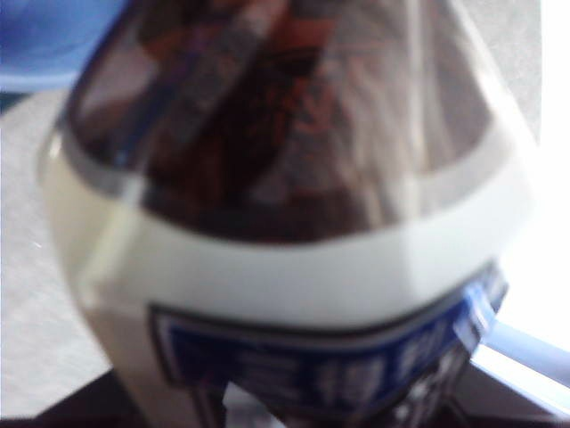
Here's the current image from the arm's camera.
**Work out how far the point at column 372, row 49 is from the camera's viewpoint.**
23.5 cm

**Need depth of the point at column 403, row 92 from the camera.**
25.2 cm

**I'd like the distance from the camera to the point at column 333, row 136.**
21.3 cm

